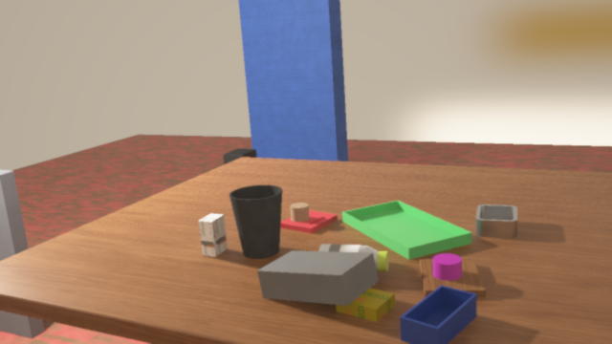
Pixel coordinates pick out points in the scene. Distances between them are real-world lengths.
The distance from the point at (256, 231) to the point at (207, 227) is 9.1 cm.
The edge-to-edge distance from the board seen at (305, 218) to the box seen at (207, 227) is 12.9 cm.
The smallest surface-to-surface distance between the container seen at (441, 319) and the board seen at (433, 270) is 2.7 cm.
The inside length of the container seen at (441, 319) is 9.7 cm.
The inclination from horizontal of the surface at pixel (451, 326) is 90 degrees.
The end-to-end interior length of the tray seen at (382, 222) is 22.0 cm.
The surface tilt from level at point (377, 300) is 1 degree.
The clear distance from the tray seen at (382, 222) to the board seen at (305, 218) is 1.5 cm.
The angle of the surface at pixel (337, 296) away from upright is 0 degrees.
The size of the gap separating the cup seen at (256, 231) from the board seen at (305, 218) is 7.9 cm.
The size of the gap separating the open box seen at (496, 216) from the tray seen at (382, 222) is 3.0 cm.
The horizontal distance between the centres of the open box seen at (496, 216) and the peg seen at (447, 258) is 24.1 cm.
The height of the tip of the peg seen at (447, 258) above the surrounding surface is 2.4 cm.
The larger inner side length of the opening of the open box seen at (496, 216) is 7.6 cm.
